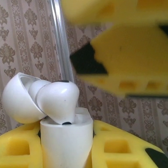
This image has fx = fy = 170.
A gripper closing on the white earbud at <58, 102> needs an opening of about 2 cm.
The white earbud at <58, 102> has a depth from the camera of 7 cm.
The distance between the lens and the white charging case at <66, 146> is 7 cm.
